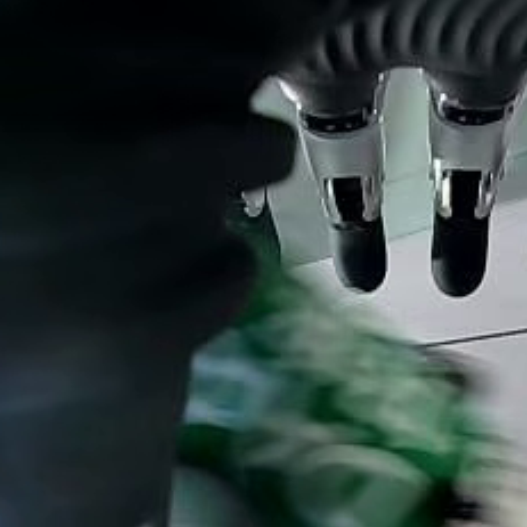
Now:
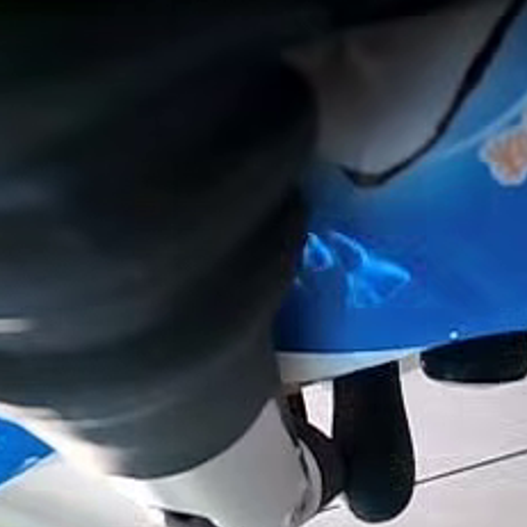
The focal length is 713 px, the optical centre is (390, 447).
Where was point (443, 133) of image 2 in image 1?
moved
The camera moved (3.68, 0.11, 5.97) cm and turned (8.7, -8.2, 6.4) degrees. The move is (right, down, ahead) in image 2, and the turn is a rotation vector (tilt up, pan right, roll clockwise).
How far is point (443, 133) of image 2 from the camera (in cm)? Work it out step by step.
Match in image 1: it moved, so can't triangulate
Depth by eye ≈ 10.3 cm
